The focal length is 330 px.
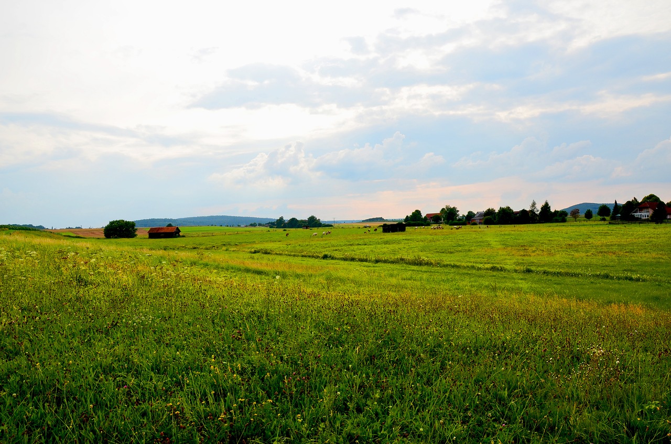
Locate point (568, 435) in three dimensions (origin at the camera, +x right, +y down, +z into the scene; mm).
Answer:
(3109, 2854, 4414)

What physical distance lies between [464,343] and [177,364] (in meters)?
5.53

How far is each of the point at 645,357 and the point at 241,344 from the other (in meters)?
8.14

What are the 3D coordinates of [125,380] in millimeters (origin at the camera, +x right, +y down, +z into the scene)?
(-3206, 2412, 5039)

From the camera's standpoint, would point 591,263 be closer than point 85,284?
No

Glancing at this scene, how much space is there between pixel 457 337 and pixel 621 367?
2.95 metres

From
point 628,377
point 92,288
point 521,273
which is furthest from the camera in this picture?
point 521,273

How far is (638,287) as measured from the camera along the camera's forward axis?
20375 millimetres

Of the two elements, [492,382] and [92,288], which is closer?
[492,382]

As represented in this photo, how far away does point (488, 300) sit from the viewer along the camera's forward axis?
14.2 m

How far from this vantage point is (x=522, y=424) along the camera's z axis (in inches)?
182

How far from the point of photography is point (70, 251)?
16.9m

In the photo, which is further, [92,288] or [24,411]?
[92,288]

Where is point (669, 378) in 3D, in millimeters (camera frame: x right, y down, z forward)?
(5900, 2758, 5840)

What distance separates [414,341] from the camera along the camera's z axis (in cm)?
670

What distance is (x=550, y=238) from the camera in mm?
54688

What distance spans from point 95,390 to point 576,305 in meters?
16.4

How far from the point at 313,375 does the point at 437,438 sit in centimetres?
200

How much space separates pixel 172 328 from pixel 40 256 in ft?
39.8

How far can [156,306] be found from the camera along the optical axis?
8.26 m

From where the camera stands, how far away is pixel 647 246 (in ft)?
136

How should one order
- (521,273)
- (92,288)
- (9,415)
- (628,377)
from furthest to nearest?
(521,273) > (92,288) > (628,377) > (9,415)

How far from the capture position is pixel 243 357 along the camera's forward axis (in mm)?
5742
